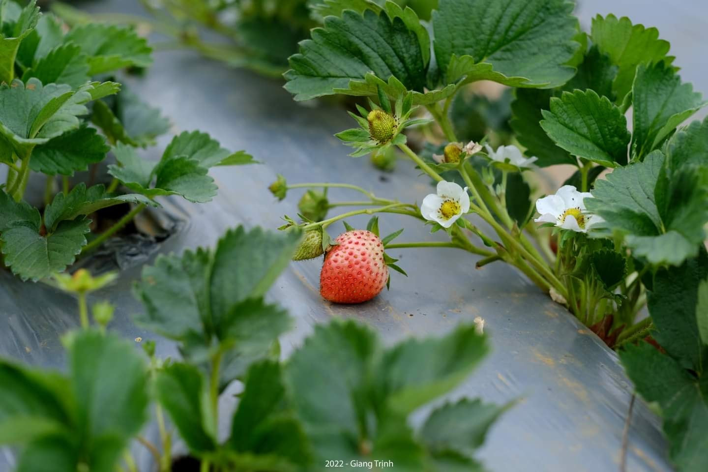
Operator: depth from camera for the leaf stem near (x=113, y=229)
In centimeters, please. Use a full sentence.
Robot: The leaf stem near (x=113, y=229) sits 48.2 centimeters from the camera.
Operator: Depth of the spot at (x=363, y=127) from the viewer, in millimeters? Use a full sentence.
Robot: From the viewpoint of this photo, the spot at (x=363, y=127) is 440 millimeters away.
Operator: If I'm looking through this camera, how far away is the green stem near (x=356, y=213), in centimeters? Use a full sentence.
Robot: Along the camera's viewing axis, the green stem near (x=356, y=213) is 45.8 centimeters out.
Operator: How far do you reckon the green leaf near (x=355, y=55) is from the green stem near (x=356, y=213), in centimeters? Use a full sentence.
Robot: The distance of the green leaf near (x=355, y=55) from the green stem near (x=356, y=213) is about 7.3 centimeters.
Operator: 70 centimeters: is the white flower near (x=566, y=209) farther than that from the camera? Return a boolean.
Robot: False
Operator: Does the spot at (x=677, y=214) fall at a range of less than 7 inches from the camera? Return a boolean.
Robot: False
